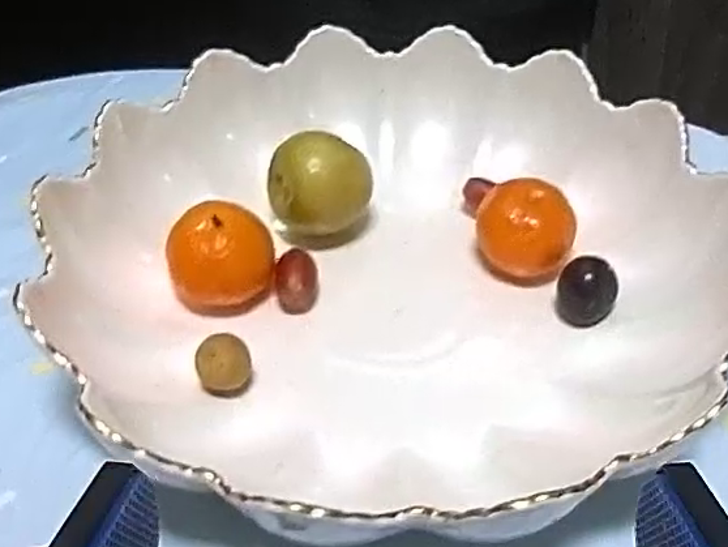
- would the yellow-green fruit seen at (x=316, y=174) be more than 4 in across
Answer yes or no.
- no
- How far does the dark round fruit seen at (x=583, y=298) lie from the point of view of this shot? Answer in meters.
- 0.323 m
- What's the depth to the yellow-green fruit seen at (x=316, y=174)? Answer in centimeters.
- 34.6 cm
